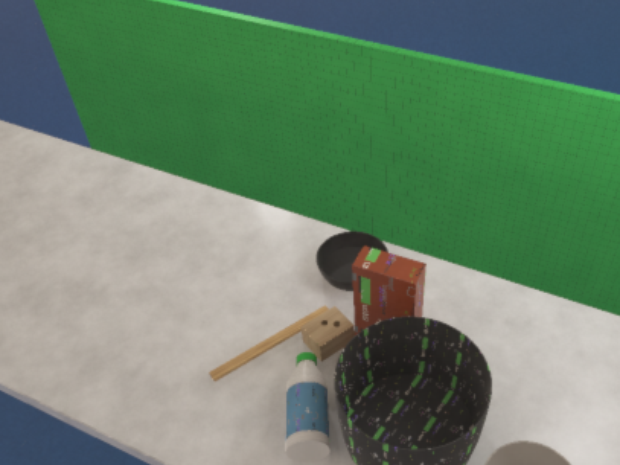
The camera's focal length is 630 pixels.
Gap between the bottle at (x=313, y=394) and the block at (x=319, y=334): 13 mm
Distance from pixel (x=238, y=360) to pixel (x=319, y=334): 131 mm
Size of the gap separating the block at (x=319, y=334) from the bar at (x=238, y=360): 18 mm
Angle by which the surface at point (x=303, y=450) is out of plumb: 0°
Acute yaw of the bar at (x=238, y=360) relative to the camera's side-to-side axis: 34°
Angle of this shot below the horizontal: 43°
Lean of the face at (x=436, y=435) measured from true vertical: 90°
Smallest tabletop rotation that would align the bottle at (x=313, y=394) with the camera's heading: 3°
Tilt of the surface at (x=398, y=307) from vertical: 0°
